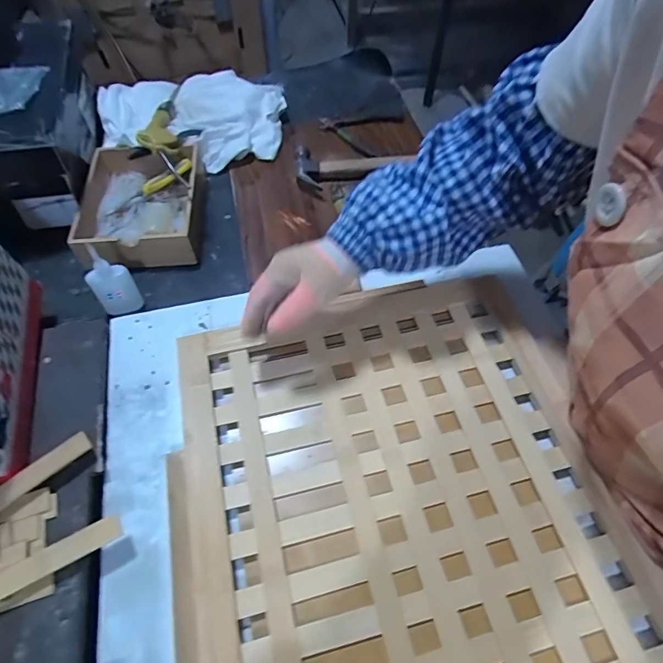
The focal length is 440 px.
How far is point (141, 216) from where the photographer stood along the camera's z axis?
2.131ft

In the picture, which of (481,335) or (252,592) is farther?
(481,335)

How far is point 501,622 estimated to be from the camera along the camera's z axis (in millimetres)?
366

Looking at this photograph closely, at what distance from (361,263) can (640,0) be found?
0.254 meters

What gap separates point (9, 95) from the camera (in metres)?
0.566

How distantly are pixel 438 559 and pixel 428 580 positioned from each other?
0.020 m

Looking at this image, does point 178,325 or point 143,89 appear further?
point 143,89

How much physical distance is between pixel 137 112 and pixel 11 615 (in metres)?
0.754

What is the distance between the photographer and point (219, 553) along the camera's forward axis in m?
0.392

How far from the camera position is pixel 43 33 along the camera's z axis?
64.8 centimetres

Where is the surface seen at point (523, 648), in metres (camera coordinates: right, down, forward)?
(0.155, 0.256, 0.357)

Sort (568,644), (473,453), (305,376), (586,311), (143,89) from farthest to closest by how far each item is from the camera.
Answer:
(143,89) → (305,376) → (473,453) → (568,644) → (586,311)

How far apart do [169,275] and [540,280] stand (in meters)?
1.265

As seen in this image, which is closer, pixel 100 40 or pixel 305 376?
pixel 305 376

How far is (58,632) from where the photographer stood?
359 mm

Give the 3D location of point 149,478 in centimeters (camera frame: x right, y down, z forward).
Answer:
(-18.3, 14.8, 44.7)

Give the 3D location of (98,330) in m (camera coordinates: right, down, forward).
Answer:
(-0.271, -0.001, 0.517)

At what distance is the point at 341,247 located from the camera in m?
0.415

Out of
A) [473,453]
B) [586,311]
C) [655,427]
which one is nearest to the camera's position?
[655,427]

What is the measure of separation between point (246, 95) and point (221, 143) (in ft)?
0.365

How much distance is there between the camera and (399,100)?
83.3 centimetres

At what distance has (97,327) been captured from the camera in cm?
52.0

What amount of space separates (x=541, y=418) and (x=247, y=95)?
68.4cm
